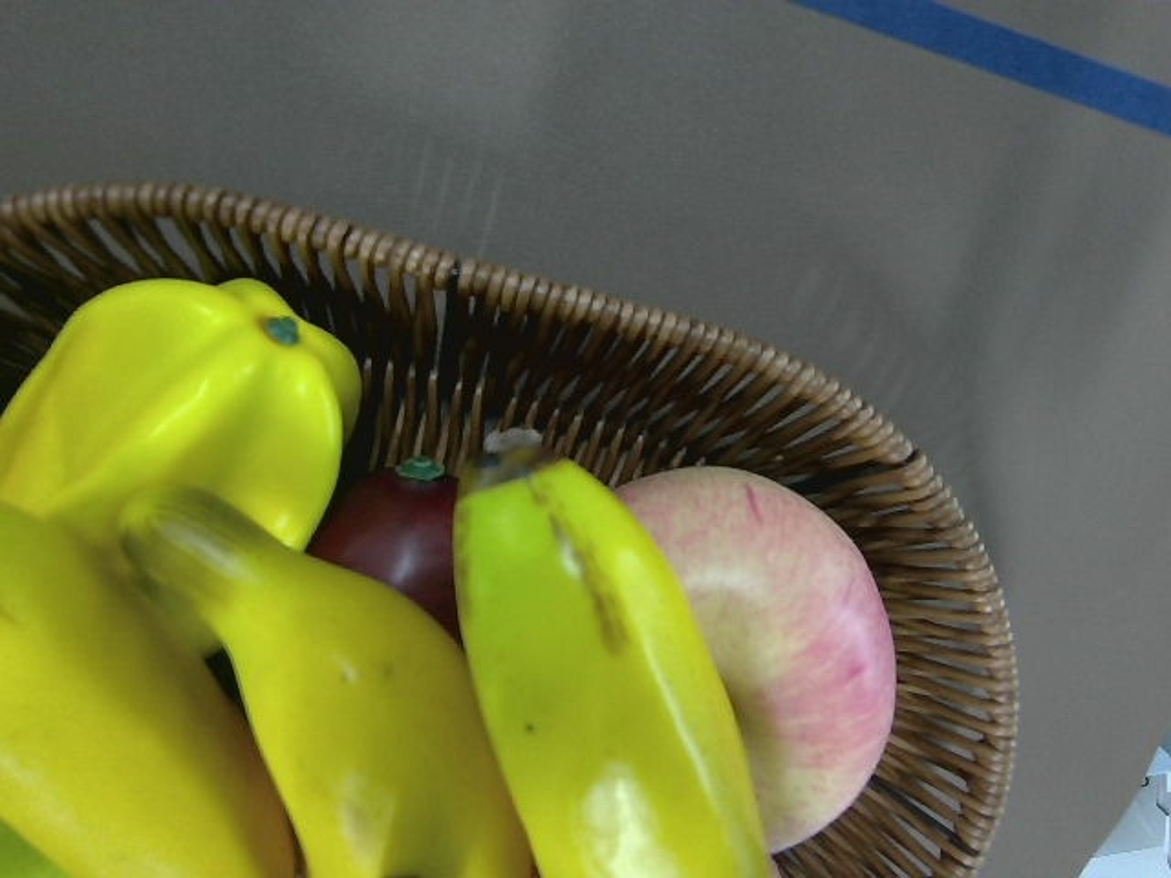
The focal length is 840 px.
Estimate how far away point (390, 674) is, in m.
0.14
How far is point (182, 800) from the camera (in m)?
0.15
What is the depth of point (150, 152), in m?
0.21
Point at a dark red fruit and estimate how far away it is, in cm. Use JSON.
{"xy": [396, 531], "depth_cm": 17.9}
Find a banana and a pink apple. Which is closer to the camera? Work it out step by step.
Banana: pixel (604, 694), depth ≈ 12.4 cm
Pink apple: pixel (771, 639), depth ≈ 15.8 cm
Depths: 12.4 < 15.8
Closer: banana
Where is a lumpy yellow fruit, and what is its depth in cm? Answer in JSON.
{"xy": [183, 392], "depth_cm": 15.4}
